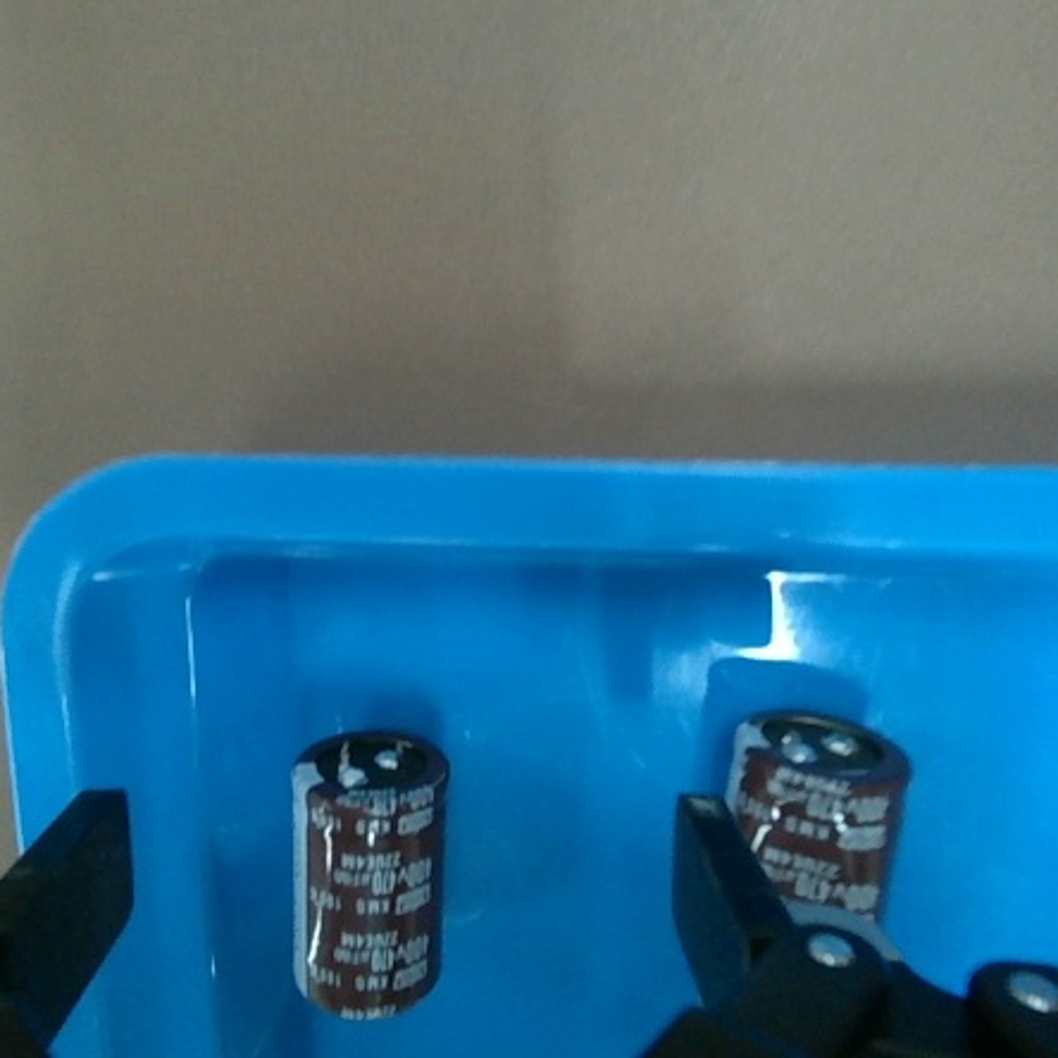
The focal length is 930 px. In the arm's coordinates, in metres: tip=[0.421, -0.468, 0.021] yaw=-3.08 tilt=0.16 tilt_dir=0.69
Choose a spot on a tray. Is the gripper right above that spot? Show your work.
Tray: pixel (577, 623)
Where the gripper would land: (403, 843)
Error right in the picture ≈ 0.030 m
Error up in the picture ≈ 0.032 m
Picture right, in the arm's axes = (cos(yaw), sin(yaw)) = (cos(-3.08), sin(-3.08)) = (-0.998, -0.062)
Picture up, in the arm's axes = (-sin(yaw), cos(yaw)) = (0.062, -0.998)
Move = error right × picture right + error up × picture up = 0.030 × (-0.998, -0.062) + 0.032 × (0.062, -0.998) = (-0.028, -0.034) m
Target = tip + move = (0.421, -0.468) + (-0.028, -0.034) = (0.393, -0.502) m
Distance to move = √((-0.028)² + (-0.034)²) = 0.044 m
Lined up (within 0.02 m)? 0.044 ≥ 0.02, so no
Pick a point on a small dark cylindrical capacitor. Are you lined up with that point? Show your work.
Small dark cylindrical capacitor: pixel (370, 789)
Where the gripper would land: (403, 843)
Error right in the picture ≈ -0.006 m
Error up in the picture ≈ 0.008 m
Picture right, in the arm's axes = (cos(yaw), sin(yaw)) = (cos(-3.08), sin(-3.08)) = (-0.998, -0.062)
Picture up, in the arm's axes = (-sin(yaw), cos(yaw)) = (0.062, -0.998)
Move = error right × picture right + error up × picture up = -0.006 × (-0.998, -0.062) + 0.008 × (0.062, -0.998) = (0.006, -0.008) m
Target = tip + move = (0.421, -0.468) + (0.006, -0.008) = (0.427, -0.476) m
Distance to move = √(0.006² + (-0.008)²) = 0.010 m
Lined up (within 0.02 m)? 0.010 < 0.02, so yes
